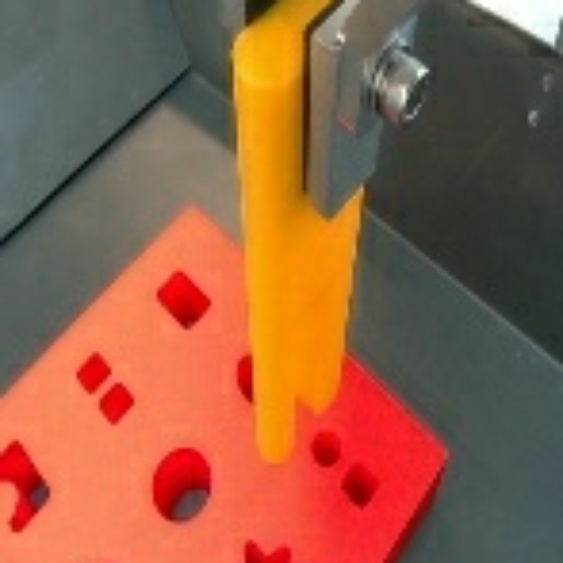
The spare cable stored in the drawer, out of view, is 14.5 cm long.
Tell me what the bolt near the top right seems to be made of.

The bolt seems to be made of shiny metal.

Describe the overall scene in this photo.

A red board with holes of various shapes cut into it lies on a grey surface. Above it, a long yellow-orange part with two prongs points down toward the board, next to a metal bracket with a bolt. Dark grey panels surround the work area.

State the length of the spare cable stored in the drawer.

14.5 cm

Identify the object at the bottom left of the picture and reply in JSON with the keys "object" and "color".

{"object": "board with shaped holes", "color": "red"}

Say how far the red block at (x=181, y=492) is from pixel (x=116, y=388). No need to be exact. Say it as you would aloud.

sixty-six millimetres

